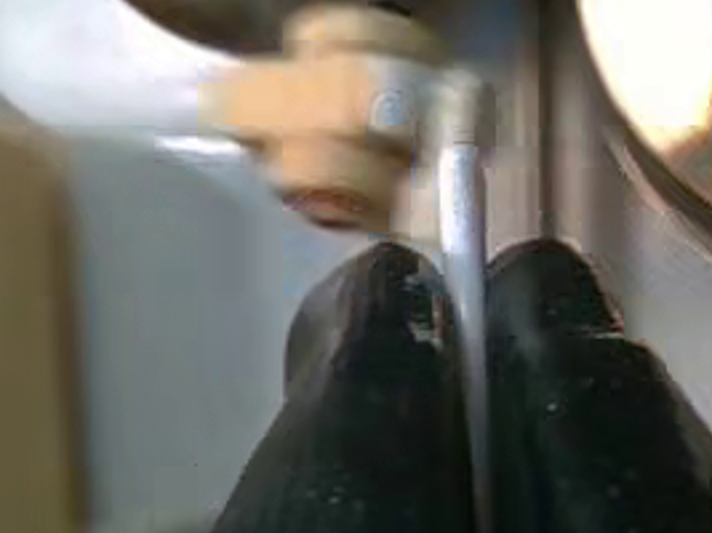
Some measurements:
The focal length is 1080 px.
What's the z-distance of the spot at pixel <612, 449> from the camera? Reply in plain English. The estimated depth of the spot at pixel <612, 449> from the camera is 6.5 centimetres.
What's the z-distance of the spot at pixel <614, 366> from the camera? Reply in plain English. The estimated depth of the spot at pixel <614, 366> from the camera is 7.2 centimetres.
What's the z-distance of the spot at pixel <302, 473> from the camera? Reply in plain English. The estimated depth of the spot at pixel <302, 473> from the camera is 6.4 centimetres.
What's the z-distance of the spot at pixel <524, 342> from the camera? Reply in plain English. The estimated depth of the spot at pixel <524, 342> from the camera is 7.6 centimetres.
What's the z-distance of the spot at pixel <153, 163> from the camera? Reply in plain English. The estimated depth of the spot at pixel <153, 163> from the camera is 59.2 centimetres.
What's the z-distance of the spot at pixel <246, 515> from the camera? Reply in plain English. The estimated depth of the spot at pixel <246, 515> from the camera is 6.4 centimetres.
